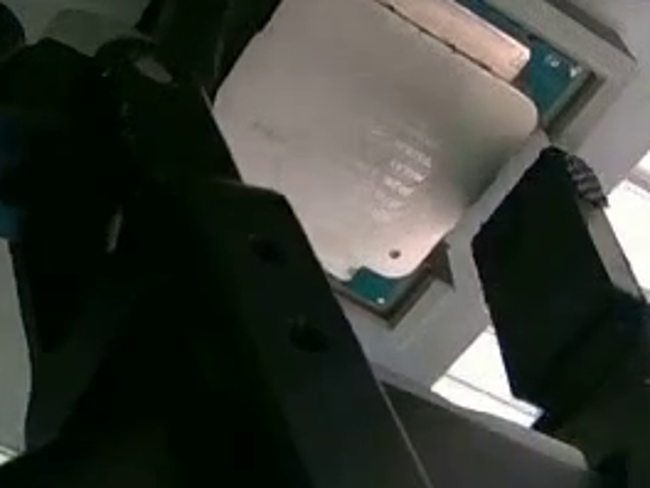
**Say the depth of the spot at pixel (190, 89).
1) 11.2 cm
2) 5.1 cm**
1

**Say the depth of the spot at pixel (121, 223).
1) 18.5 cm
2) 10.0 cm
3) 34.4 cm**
2

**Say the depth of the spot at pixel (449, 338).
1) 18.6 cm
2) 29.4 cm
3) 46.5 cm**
1

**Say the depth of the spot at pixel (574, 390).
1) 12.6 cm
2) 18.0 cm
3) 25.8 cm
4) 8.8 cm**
1

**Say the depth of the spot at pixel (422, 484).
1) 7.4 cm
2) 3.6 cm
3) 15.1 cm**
1

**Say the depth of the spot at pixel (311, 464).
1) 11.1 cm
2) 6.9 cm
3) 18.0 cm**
2

